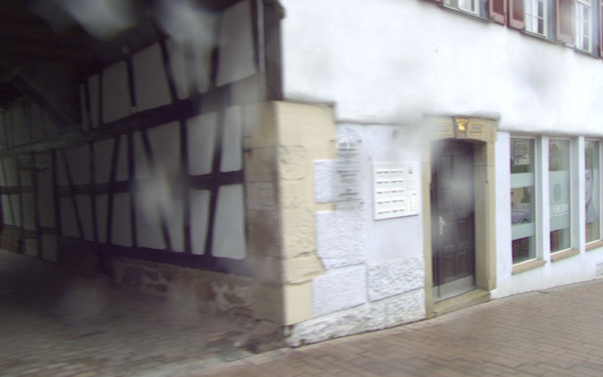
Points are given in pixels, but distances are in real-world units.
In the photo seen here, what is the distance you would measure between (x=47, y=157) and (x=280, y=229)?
7508 mm

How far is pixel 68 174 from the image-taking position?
390 inches

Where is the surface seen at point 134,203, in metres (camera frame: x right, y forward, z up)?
(-2.45, 7.79, -0.21)

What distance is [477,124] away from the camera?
742 centimetres

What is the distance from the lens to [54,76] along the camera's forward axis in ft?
29.8

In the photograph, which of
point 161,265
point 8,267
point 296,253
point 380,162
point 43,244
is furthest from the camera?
point 43,244

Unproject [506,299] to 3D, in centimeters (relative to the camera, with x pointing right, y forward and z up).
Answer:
(294, 751, -153)

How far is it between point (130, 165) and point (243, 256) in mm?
2987

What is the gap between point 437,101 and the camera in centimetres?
669

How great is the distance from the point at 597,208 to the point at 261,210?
8.21 m

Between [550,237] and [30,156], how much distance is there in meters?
10.6

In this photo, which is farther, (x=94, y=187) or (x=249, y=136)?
(x=94, y=187)

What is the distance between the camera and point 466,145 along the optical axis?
7.62 meters

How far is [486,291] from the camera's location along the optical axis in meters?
7.50

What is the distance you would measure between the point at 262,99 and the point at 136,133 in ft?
10.4

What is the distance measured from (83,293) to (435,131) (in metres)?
5.43

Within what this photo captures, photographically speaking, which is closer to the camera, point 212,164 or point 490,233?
point 212,164

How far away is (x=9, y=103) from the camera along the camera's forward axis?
12438 mm

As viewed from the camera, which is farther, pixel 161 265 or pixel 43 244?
pixel 43 244

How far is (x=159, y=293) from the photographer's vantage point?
23.9 ft

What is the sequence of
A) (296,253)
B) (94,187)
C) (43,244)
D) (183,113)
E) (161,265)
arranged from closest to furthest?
(296,253)
(183,113)
(161,265)
(94,187)
(43,244)

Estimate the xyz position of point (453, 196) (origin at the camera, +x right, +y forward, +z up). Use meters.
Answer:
(2.14, 7.42, -0.11)

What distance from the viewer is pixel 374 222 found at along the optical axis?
5.97 m
